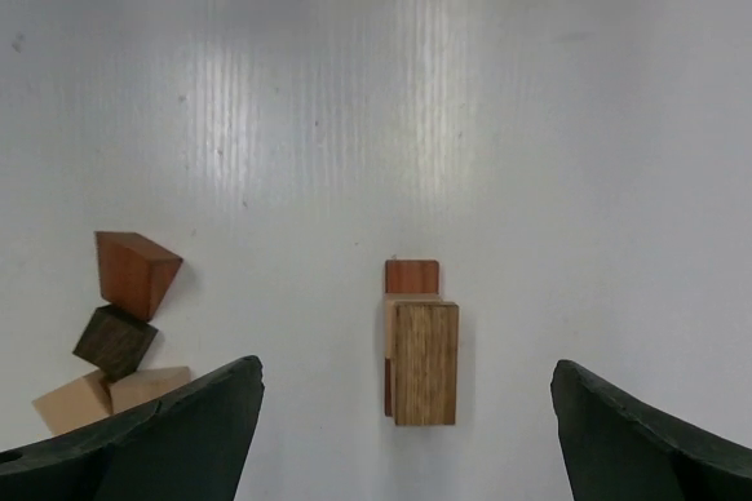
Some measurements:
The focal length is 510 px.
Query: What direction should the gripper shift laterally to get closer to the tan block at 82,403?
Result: left
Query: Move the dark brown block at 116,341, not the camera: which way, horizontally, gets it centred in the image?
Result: right
